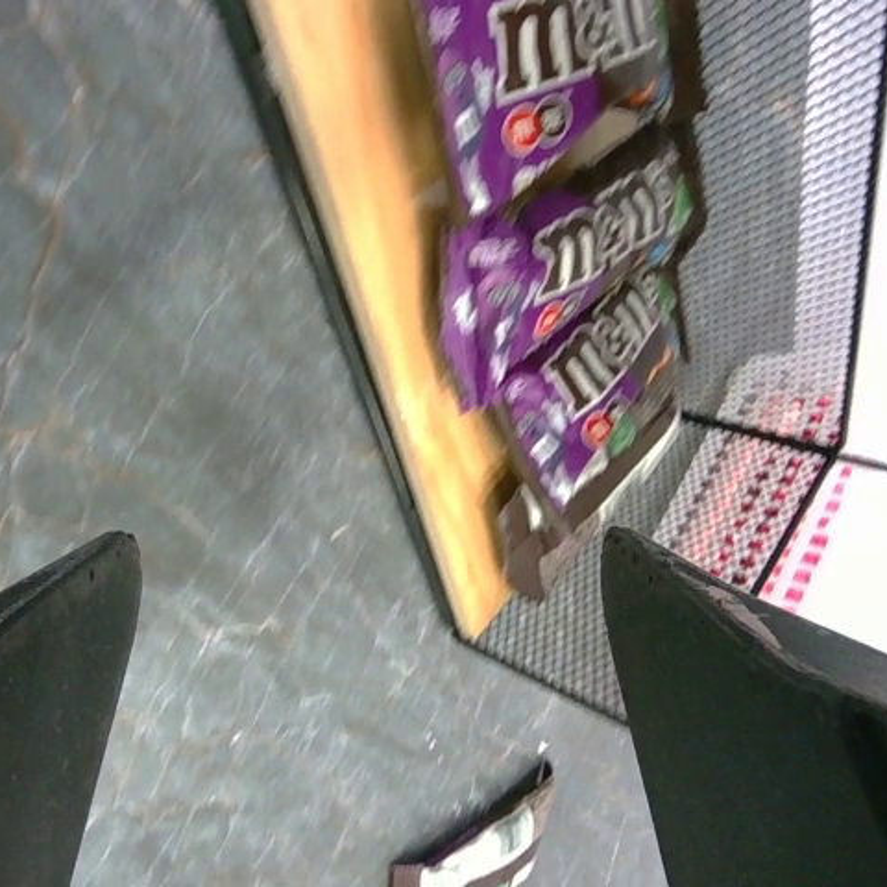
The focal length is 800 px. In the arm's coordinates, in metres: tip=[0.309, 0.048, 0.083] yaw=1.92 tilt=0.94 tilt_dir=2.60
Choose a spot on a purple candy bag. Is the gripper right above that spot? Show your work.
Purple candy bag: pixel (546, 63)
Where the gripper would land: (143, 450)
Gap right in the image ≈ 0.104 m
Gap up in the image ≈ 0.091 m
Image right, in the arm's axes = (cos(yaw), sin(yaw)) = (cos(1.92), sin(1.92)) = (-0.342, 0.940)
Image up, in the arm's axes = (-sin(yaw), cos(yaw)) = (-0.940, -0.342)
Move = gap right × image right + gap up × image up = 0.104 × (-0.342, 0.940) + 0.091 × (-0.940, -0.342) = (-0.121, 0.067) m
Goal = tip + move = (0.309, 0.048) + (-0.121, 0.067) = (0.188, 0.115) m
Distance to move = √((-0.121)² + 0.067²) = 0.138 m
Lined up (within 0.02 m)? 0.138 ≥ 0.02, so no
